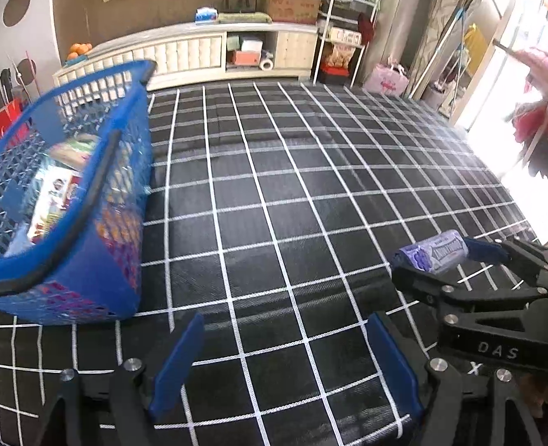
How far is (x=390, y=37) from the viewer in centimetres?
128.7

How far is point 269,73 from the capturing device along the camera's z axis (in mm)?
1480

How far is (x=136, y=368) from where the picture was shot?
2.56 inches

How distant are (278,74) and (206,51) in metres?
0.510

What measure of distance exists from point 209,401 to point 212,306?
7.6cm

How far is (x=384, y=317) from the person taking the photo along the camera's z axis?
0.098 m

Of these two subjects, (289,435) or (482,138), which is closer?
(289,435)

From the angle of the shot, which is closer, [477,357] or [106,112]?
[477,357]

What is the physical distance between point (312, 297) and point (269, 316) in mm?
41

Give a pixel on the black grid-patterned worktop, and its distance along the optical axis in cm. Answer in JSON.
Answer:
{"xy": [280, 199], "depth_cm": 26.8}

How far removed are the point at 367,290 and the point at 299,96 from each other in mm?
381

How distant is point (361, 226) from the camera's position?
25.5cm

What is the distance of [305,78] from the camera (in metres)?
1.566

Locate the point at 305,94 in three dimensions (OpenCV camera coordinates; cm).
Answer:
(5.8, -25.4, 45.0)

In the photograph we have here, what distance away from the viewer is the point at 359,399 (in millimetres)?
150

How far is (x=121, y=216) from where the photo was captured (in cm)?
15.4

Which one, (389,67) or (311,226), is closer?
(311,226)

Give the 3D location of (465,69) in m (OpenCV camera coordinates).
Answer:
(1.880, -1.616, 1.629)
